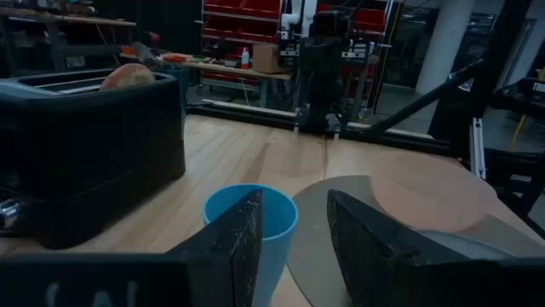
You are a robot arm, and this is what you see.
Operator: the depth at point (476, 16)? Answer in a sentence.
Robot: The distance between the lens and point (476, 16) is 469.1cm.
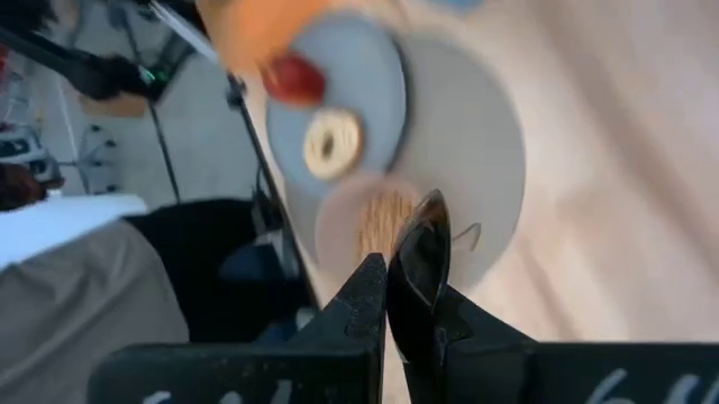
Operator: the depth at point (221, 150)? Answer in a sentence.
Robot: The distance between the lens and point (221, 150) is 217.0cm.
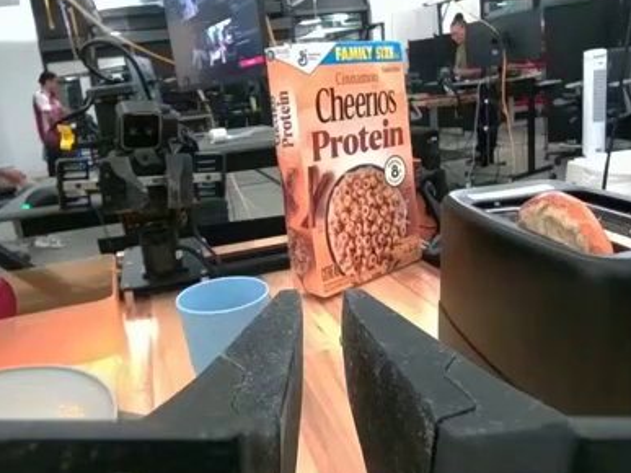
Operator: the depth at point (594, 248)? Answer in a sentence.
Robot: The distance between the lens and point (594, 248) is 31.4cm.
